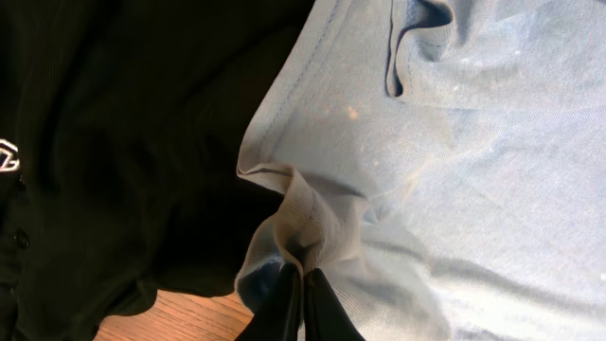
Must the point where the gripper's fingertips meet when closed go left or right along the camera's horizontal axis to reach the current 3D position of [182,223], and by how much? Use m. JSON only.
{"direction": "left", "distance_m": 0.068}

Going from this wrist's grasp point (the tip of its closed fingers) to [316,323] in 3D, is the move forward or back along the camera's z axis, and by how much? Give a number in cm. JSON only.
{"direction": "back", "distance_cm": 3.5}

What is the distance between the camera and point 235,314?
0.222 meters

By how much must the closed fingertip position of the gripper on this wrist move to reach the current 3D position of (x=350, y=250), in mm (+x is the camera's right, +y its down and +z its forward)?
(29, 14, 88)

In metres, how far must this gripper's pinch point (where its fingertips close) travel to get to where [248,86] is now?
0.096

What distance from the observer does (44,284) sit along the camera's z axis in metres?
0.166

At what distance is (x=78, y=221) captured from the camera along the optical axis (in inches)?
6.37

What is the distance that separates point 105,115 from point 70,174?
0.037 meters

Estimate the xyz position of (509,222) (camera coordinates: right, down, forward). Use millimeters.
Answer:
(131, 32, 195)

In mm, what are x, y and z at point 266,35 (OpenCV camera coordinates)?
(-18, -64, 144)

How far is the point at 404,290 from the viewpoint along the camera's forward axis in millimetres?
203

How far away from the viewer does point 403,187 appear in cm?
17.8

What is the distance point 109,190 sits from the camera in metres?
0.161

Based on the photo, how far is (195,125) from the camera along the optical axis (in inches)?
6.06

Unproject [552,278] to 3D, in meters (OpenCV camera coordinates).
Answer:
(0.170, 0.073, 0.208)

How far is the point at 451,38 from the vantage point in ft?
0.492

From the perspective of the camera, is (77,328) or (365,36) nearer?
(365,36)

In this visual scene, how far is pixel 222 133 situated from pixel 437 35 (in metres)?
0.116

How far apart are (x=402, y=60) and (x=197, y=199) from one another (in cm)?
13.0

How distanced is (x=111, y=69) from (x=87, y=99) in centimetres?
1.9

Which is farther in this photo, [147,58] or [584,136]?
[584,136]

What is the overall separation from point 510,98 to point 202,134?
0.165 metres

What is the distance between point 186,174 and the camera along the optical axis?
0.536 feet

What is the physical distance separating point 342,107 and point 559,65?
0.119m

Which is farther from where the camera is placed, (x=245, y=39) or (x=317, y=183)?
(x=317, y=183)
